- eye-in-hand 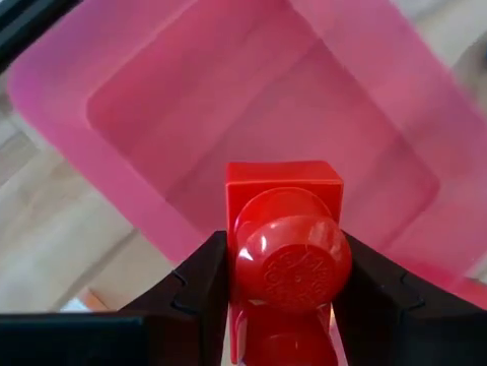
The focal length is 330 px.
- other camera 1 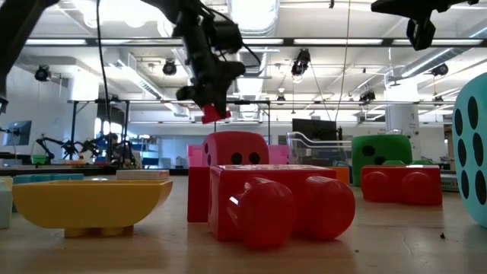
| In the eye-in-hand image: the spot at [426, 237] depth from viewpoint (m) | 0.258 |
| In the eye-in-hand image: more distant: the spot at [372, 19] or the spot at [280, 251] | spot at [372, 19] |
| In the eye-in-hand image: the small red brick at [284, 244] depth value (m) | 0.069 |
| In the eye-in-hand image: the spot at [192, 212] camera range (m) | 0.238 |
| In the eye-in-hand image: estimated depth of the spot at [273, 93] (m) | 0.241 |
